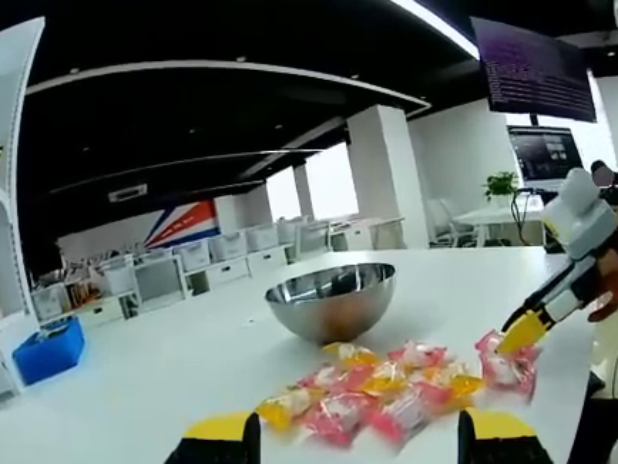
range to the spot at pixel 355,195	491.0 centimetres.
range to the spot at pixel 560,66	70.6 centimetres.
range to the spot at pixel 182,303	101.3 centimetres.
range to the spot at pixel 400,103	452.1 centimetres.
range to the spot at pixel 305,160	585.3 centimetres.
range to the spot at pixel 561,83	71.6 centimetres.
